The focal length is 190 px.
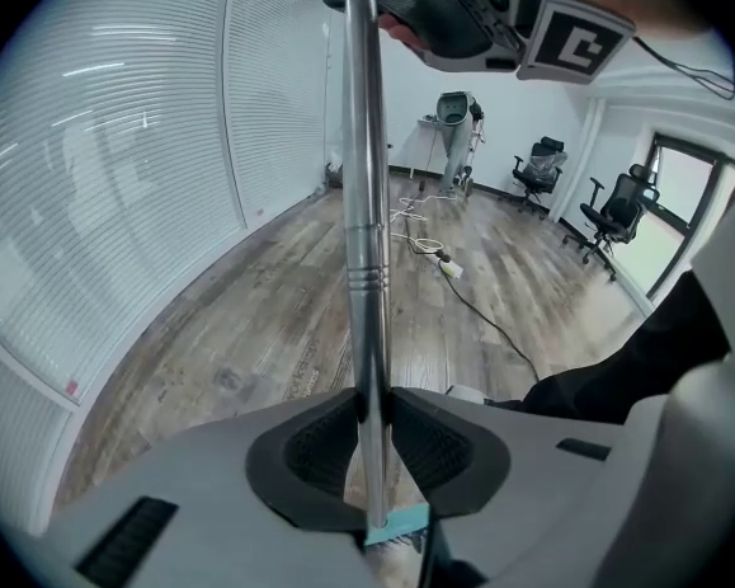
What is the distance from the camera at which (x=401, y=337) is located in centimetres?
53.7

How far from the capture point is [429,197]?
164.4 centimetres

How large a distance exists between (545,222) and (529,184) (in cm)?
54.2

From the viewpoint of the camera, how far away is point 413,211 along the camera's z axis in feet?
4.220

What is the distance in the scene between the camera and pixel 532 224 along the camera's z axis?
163.4cm

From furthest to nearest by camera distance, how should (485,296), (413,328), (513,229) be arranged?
1. (513,229)
2. (485,296)
3. (413,328)

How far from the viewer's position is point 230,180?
720mm

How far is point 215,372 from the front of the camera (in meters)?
0.403

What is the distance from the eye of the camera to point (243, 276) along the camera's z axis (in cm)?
67.9

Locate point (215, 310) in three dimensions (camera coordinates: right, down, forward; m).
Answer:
(-0.512, 0.054, 0.548)

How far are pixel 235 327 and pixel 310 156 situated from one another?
4.579 ft

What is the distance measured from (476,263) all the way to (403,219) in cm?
54.4

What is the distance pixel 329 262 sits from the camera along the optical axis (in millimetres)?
775

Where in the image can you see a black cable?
[475,309]

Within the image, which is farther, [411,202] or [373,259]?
[411,202]

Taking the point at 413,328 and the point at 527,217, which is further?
the point at 527,217

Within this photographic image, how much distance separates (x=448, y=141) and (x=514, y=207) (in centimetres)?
130.3

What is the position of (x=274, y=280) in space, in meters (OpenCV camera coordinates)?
(-0.346, -0.053, 0.677)
